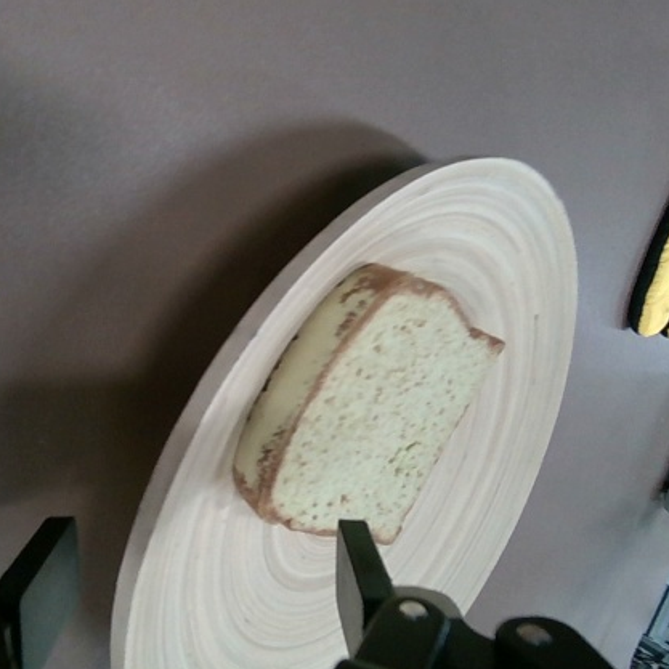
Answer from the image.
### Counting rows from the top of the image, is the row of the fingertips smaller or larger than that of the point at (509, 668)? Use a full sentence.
The row number is smaller for the fingertips.

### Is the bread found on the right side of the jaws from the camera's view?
yes

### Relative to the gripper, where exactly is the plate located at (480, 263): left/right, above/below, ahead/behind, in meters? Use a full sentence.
The three-part move needed to put the fingertips on the plate is 0.120 metres right, 0.084 metres up and 0.131 metres forward.

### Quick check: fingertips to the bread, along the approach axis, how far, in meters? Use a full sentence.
The gripper's remaining advance to be level with the bread is 0.077 metres.

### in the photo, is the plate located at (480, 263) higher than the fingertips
Yes.

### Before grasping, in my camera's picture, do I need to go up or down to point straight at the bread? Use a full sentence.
To point straight at the bread, the robot's hand shifts in its camera picture up.

